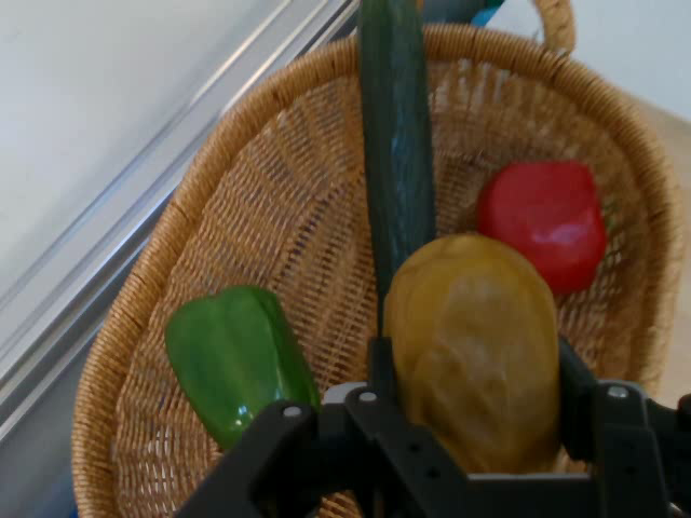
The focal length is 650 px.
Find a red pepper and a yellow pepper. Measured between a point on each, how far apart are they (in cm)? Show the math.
Red pepper: pixel (543, 220), depth ≈ 32.9 cm
Yellow pepper: pixel (476, 351), depth ≈ 15.0 cm
Gap in the image plane ≈ 8.0 cm
Depth gap = 32.9 - 15.0 = 17.9 cm
Distance = √(gap in the image plane² + depth gap²) = √(8.0² + 17.9²) = 19.6 cm
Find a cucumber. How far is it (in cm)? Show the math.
Pixel: (397, 140)
Edges: (365, 166), (432, 162)
Size in pixels = √((432 - 365)² + (166 - 162)²) = 67 px
Actual size ≈ 3.7 cm
Distance from the camera = focal length × actual size / size in pixels = 650 × 3.7 / 67 = 35.9 cm
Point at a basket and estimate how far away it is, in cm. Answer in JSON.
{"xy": [140, 292], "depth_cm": 35.9}
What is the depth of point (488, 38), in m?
0.38
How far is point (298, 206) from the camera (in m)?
0.43
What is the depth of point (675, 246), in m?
0.30
